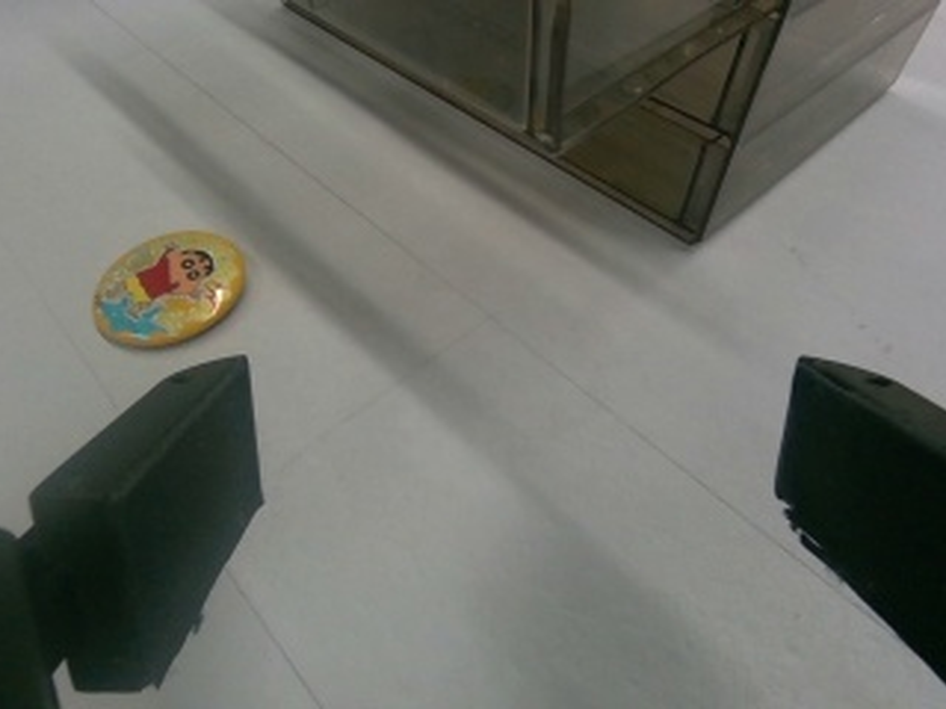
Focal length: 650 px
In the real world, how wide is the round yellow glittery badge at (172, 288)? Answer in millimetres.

43 millimetres

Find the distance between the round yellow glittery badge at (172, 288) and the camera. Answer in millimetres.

182 millimetres

